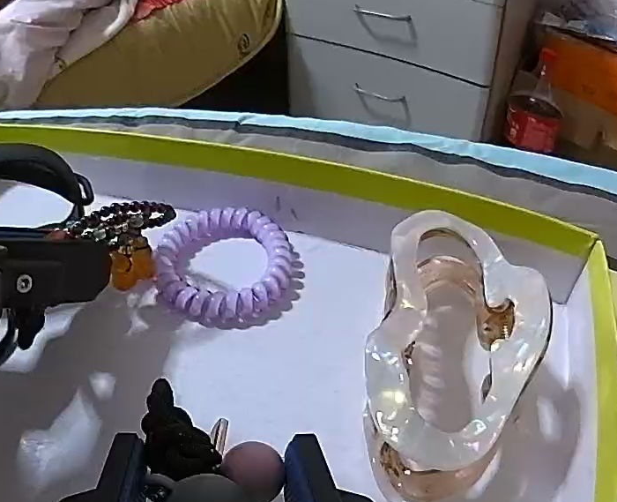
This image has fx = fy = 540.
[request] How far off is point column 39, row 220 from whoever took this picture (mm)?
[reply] Approximately 215 mm.
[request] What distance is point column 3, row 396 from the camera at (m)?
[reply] The camera is 0.151 m from point column 3, row 396.
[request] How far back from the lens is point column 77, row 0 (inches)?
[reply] I'd say 25.4 in.
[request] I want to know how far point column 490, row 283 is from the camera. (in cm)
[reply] Around 15.4 cm.
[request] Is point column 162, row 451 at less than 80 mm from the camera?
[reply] No.
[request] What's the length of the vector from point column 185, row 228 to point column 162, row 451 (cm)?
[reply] I'd say 10.5 cm.
